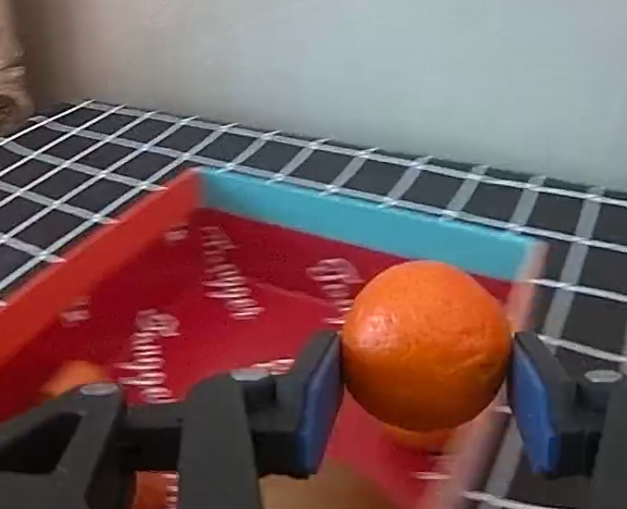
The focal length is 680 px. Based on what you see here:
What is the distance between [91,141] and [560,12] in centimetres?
35.1

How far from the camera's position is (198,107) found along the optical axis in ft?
1.92

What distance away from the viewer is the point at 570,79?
0.42 meters

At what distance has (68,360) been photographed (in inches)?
10.63

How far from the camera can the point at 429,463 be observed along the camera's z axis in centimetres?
24.2

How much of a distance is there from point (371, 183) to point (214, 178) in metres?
0.14

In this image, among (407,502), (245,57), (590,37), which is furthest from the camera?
(245,57)

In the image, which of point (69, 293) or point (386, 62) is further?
point (386, 62)

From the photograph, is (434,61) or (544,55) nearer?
(544,55)

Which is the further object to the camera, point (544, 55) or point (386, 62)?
point (386, 62)

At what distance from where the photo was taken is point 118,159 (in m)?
0.47

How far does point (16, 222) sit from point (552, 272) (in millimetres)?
317

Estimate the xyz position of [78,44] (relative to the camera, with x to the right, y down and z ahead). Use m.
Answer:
(-0.234, -0.195, 0.623)

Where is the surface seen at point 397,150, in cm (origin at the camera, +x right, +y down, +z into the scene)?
(6.3, -7.8, 51.2)

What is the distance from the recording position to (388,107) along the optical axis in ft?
1.64

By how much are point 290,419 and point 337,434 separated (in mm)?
167

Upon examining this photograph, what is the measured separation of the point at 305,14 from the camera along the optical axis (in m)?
0.49

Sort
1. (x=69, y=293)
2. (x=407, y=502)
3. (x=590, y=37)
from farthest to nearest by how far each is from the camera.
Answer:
(x=590, y=37) → (x=69, y=293) → (x=407, y=502)

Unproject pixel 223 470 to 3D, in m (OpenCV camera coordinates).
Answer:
(-0.011, 0.024, 0.075)

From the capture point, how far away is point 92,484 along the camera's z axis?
0.238ft

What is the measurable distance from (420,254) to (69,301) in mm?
146

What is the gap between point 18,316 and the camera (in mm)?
243

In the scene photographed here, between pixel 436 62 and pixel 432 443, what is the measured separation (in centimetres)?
30.5
